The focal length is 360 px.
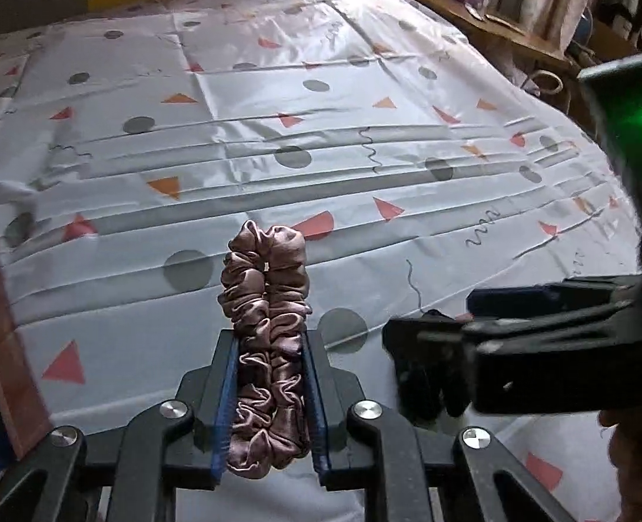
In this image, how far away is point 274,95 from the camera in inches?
13.71

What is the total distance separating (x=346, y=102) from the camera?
36.3 cm

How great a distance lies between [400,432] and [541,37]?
1581 millimetres

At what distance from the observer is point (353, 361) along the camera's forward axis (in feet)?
0.647

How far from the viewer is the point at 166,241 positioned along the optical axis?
0.707 ft

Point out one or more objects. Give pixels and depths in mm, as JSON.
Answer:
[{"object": "wooden desk", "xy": [530, 42], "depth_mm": 849}, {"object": "pink satin scrunchie", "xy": [266, 297], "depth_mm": 123}, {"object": "patterned bedspread", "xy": [336, 115], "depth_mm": 344}]

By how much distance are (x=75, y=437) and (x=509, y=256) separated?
1.007 ft

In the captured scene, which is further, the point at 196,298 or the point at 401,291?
the point at 401,291

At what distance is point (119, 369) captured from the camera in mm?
162

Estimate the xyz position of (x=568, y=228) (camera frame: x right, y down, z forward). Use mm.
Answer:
(269, -31, 323)

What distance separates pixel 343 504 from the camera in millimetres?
147

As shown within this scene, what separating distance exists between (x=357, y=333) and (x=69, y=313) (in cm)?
16.9

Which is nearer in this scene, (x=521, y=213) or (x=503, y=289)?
(x=503, y=289)

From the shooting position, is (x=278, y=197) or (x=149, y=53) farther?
(x=149, y=53)

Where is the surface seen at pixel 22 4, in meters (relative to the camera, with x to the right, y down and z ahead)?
(-0.675, -0.609, 0.462)

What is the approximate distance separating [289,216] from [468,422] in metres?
0.179

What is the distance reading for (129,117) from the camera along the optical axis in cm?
28.7

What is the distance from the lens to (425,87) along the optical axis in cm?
42.0
